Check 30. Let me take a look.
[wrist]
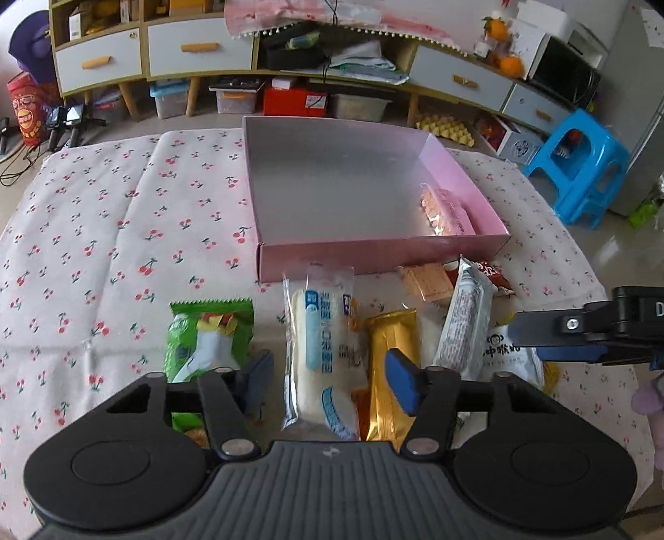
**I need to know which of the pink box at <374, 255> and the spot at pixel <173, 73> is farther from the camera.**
spot at pixel <173, 73>

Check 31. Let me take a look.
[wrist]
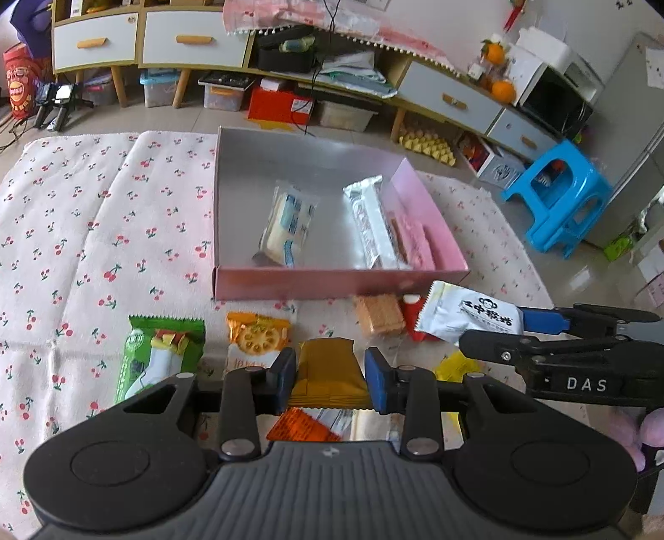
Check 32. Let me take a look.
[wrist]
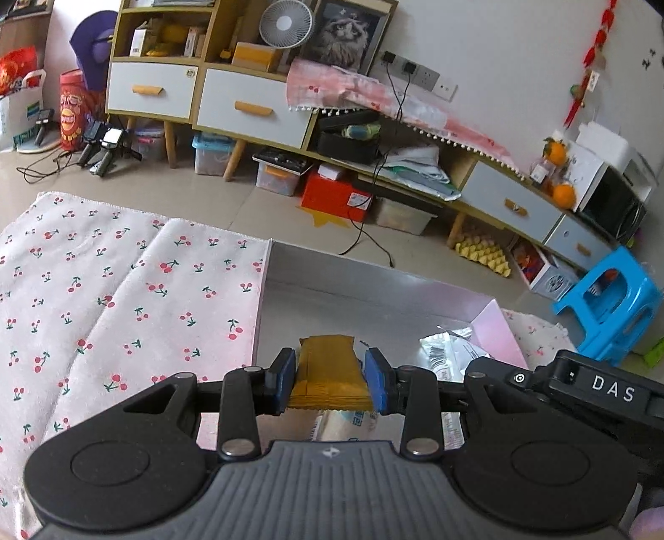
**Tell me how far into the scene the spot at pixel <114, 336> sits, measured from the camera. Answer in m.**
0.186

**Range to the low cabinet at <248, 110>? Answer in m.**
0.836

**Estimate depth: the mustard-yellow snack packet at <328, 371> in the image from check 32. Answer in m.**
0.137

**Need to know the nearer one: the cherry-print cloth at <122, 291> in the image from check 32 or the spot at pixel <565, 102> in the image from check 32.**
cherry-print cloth at <122, 291> in the image from check 32

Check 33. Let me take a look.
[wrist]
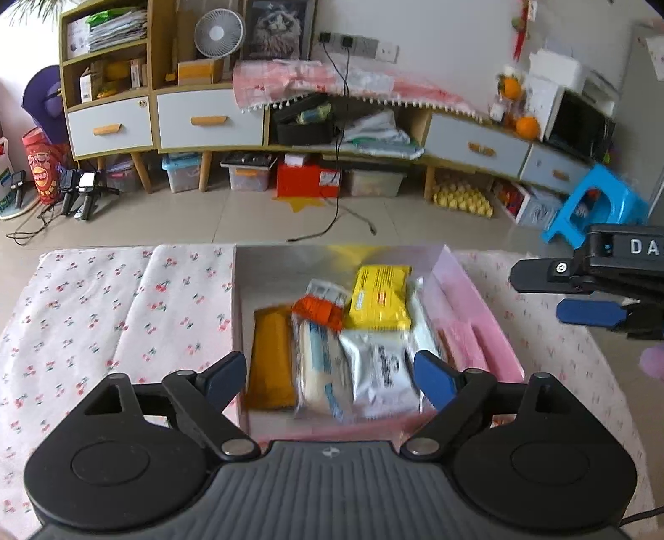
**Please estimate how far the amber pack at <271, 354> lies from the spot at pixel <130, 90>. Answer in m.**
1.099

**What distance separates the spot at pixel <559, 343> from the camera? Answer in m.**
0.322

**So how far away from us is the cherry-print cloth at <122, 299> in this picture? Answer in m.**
0.287

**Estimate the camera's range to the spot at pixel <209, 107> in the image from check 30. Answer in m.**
1.017

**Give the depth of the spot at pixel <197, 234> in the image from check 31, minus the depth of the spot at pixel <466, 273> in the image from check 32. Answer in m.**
-0.814

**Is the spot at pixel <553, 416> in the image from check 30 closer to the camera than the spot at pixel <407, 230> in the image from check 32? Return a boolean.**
True

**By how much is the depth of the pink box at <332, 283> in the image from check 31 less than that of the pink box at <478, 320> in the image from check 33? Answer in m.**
0.050

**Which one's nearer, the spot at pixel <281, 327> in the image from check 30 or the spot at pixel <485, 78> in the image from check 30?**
spot at pixel <281, 327> in the image from check 30

